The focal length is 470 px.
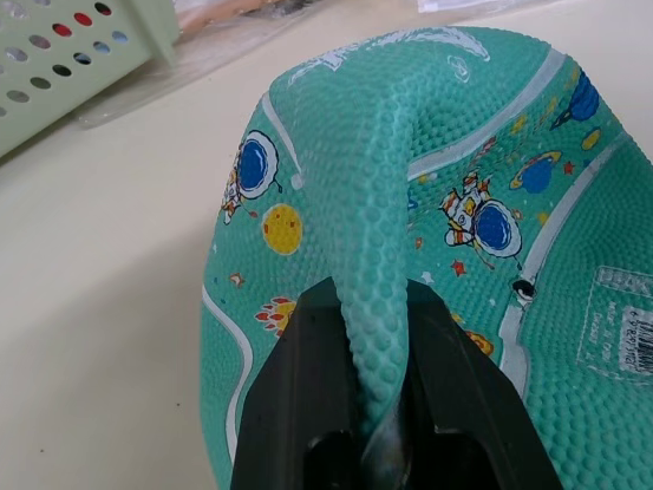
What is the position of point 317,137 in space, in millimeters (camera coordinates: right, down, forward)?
(-2, -19, 82)

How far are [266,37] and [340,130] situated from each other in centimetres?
38.4

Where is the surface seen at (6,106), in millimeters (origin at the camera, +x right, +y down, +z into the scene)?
(-195, -84, 276)

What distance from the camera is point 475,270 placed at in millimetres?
125

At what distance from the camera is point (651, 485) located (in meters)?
0.081

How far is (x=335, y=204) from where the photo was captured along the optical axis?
72 mm

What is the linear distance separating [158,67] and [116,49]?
1.71 inches

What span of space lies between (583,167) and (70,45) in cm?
30.7

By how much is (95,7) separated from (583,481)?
0.356m

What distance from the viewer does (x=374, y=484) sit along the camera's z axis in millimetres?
61

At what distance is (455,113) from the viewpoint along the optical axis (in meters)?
0.100

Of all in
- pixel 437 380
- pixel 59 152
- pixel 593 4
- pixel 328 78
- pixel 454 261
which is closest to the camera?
pixel 437 380

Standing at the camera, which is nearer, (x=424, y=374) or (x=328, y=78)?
(x=424, y=374)

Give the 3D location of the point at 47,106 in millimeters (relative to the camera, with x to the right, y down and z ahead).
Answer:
(-181, -90, 296)

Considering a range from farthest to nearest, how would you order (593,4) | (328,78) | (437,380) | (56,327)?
(593,4) → (56,327) → (328,78) → (437,380)

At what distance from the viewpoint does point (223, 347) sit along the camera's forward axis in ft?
0.420

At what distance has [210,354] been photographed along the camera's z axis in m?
0.132

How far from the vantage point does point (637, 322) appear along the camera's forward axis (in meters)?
0.130

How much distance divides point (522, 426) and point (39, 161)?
1.166ft

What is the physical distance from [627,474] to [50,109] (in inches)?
13.51

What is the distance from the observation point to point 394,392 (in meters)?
0.061

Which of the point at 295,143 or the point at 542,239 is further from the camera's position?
the point at 542,239

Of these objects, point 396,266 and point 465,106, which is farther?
point 465,106
